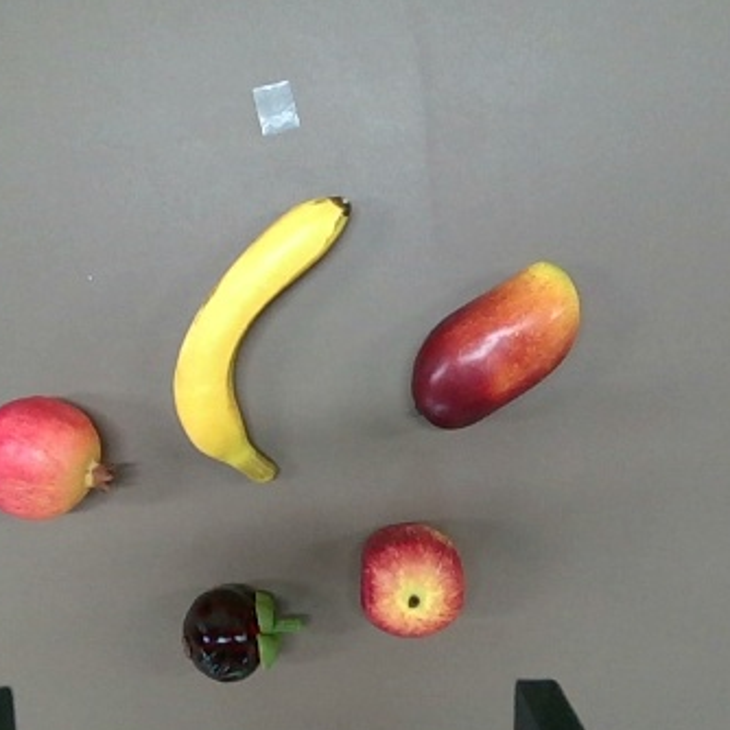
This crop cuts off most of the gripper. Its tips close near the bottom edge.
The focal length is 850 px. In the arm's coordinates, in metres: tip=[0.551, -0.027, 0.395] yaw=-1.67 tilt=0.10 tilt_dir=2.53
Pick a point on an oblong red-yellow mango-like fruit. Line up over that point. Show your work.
Oblong red-yellow mango-like fruit: at (499, 346)
Where the gripper would land: (338, 370)
Error right in the image ≈ 0.095 m
Error up in the image ≈ 0.024 m
Image right, in the arm's axes = (cos(yaw), sin(yaw)) = (cos(-1.67), sin(-1.67)) = (-0.099, -0.995)
Image up, in the arm's axes = (-sin(yaw), cos(yaw)) = (0.995, -0.099)
Move = error right · image right + error up · image up = 0.095 · (-0.099, -0.995) + 0.024 · (0.995, -0.099) = (0.014, -0.097) m
New position = tip + move = (0.551, -0.027) + (0.014, -0.097) = (0.565, -0.124) m
Distance to move = √(0.014² + (-0.097)²) = 0.098 m
Lined up to begin with (within 0.02 m)? 0.098 ≥ 0.02, so no
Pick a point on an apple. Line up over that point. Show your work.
Apple: at (411, 569)
Where the gripper would land: (338, 370)
Error right in the image ≈ 0.046 m
Error up in the image ≈ -0.114 m
Image right, in the arm's axes = (cos(yaw), sin(yaw)) = (cos(-1.67), sin(-1.67)) = (-0.099, -0.995)
Image up, in the arm's axes = (-sin(yaw), cos(yaw)) = (0.995, -0.099)
Move = error right · image right + error up · image up = 0.046 · (-0.099, -0.995) + (-0.114) · (0.995, -0.099) = (-0.118, -0.034) m
New position = tip + move = (0.551, -0.027) + (-0.118, -0.034) = (0.433, -0.061) m
Distance to move = √((-0.118)² + (-0.034)²) = 0.123 m
Lined up to begin with (within 0.02 m)? 0.123 ≥ 0.02, so no
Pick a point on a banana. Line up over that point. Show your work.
Banana: at (304, 232)
Where the gripper would land: (338, 370)
Error right in the image ≈ -0.019 m
Error up in the image ≈ 0.090 m
Image right, in the arm's axes = (cos(yaw), sin(yaw)) = (cos(-1.67), sin(-1.67)) = (-0.099, -0.995)
Image up, in the arm's axes = (-sin(yaw), cos(yaw)) = (0.995, -0.099)
Move = error right · image right + error up · image up = -0.019 · (-0.099, -0.995) + 0.090 · (0.995, -0.099) = (0.091, 0.010) m
New position = tip + move = (0.551, -0.027) + (0.091, 0.010) = (0.642, -0.017) m
Distance to move = √(0.091² + 0.010²) = 0.092 m
Lined up to begin with (within 0.02 m)? 0.092 ≥ 0.02, so no
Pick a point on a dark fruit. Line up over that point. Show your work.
Dark fruit: at (232, 626)
Where the gripper would land: (338, 370)
Error right in the image ≈ -0.069 m
Error up in the image ≈ -0.159 m
Image right, in the arm's axes = (cos(yaw), sin(yaw)) = (cos(-1.67), sin(-1.67)) = (-0.099, -0.995)
Image up, in the arm's axes = (-sin(yaw), cos(yaw)) = (0.995, -0.099)
Move = error right · image right + error up · image up = -0.069 · (-0.099, -0.995) + (-0.159) · (0.995, -0.099) = (-0.151, 0.084) m
New position = tip + move = (0.551, -0.027) + (-0.151, 0.084) = (0.400, 0.057) m
Distance to move = √((-0.151)² + 0.084²) = 0.173 m
Lined up to begin with (within 0.02 m)? 0.173 ≥ 0.02, so no
